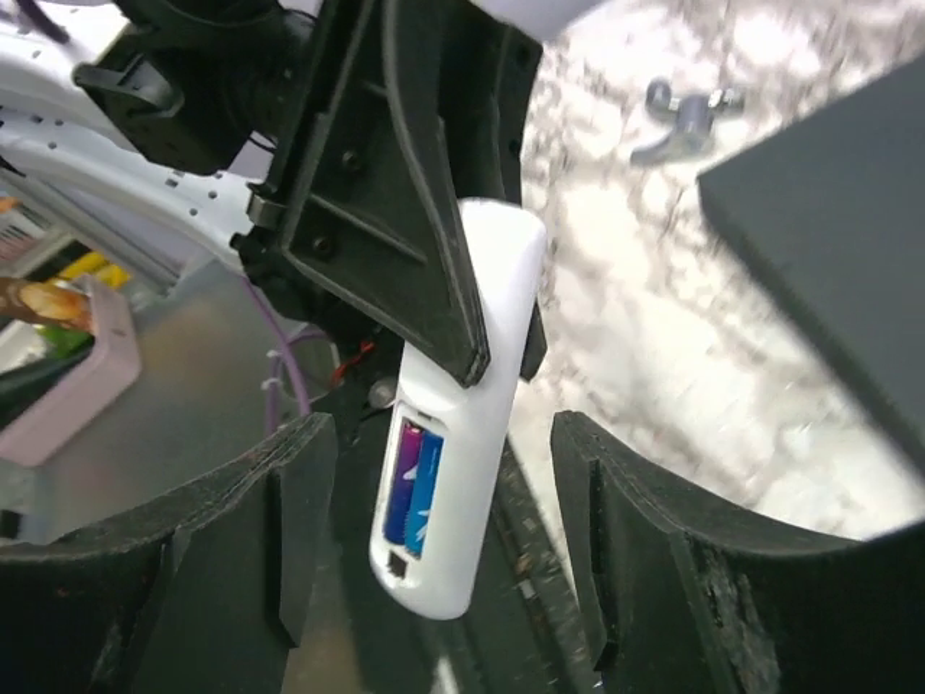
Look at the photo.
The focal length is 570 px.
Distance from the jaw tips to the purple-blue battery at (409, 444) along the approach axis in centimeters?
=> 1.8
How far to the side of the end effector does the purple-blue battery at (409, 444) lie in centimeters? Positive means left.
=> +1.3
